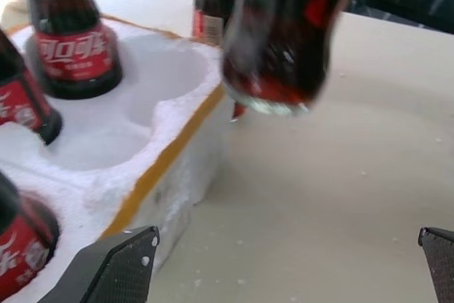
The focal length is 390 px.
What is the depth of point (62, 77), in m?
0.277
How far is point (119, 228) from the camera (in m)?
0.195
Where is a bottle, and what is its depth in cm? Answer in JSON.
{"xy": [71, 49], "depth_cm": 26.7}
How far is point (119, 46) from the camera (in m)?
0.297
